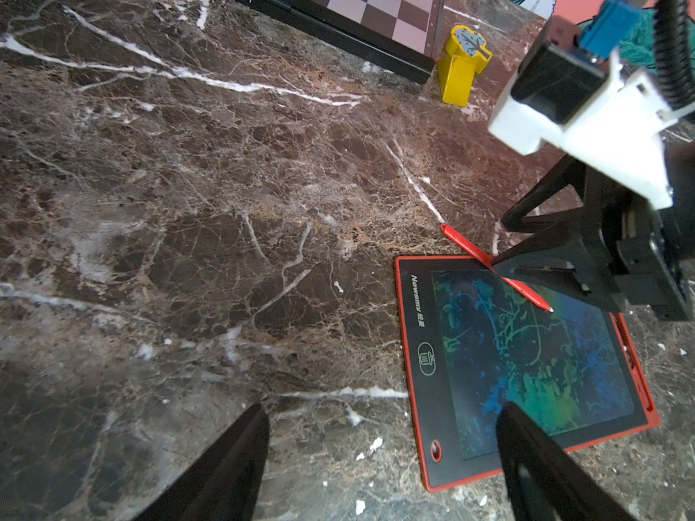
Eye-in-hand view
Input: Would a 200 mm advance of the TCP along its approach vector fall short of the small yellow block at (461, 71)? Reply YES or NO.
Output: YES
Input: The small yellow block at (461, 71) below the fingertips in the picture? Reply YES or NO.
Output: NO.
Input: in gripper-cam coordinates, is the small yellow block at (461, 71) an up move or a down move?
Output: Shift up.
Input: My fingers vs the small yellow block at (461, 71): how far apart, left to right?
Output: From here, 82 mm right.
